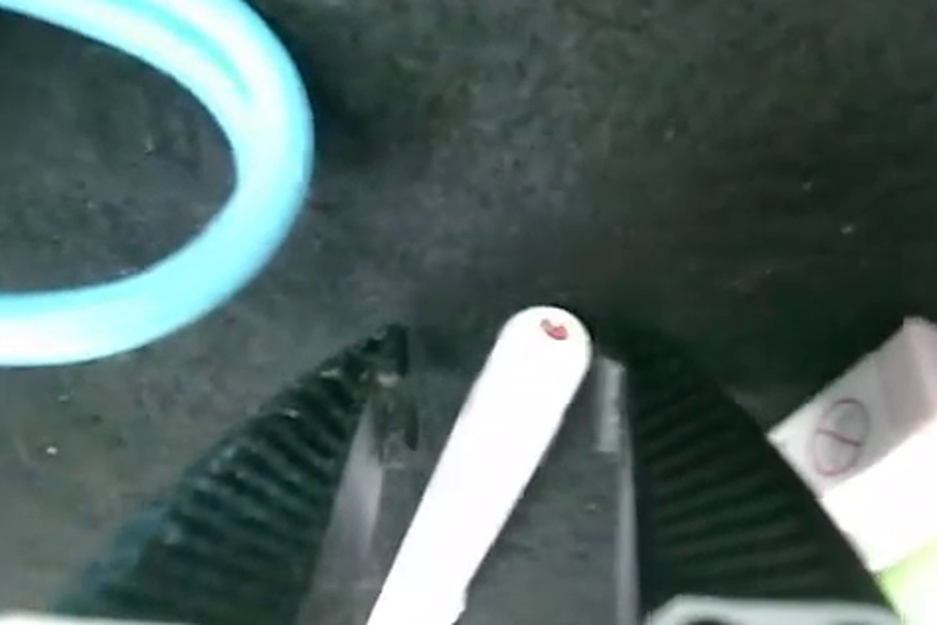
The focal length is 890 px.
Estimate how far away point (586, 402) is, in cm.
12.7
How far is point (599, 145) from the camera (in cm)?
9.9
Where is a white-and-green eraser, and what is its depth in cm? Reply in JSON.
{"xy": [928, 453], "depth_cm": 10.2}
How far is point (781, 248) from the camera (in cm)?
10.3
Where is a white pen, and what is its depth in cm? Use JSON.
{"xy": [463, 513], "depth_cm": 14.1}
